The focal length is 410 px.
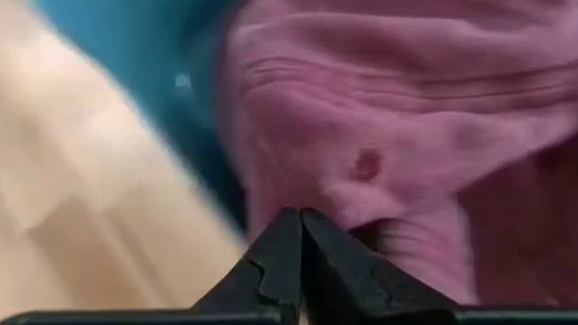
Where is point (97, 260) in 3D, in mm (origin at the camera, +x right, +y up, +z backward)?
(-110, -57, -228)

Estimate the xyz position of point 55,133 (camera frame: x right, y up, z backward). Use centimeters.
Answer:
(-14.9, 1.8, -25.1)

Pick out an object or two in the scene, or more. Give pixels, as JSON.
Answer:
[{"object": "maroon hat", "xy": [445, 91]}]

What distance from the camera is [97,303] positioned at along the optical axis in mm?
222

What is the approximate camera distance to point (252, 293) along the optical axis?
0.062 meters

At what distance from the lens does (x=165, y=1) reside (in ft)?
0.680

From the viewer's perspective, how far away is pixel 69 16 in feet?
0.500

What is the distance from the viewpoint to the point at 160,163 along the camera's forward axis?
0.796ft

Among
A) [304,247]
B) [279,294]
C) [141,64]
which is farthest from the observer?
[141,64]

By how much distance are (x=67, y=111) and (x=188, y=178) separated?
0.095m

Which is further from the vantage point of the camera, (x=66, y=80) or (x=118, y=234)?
(x=66, y=80)

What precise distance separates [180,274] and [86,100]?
129mm

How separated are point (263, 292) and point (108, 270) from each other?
19.6cm

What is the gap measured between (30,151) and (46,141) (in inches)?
0.47

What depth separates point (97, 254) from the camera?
0.229 m

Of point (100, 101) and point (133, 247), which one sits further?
point (100, 101)

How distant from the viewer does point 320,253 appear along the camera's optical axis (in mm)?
79

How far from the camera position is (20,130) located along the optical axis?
0.253m
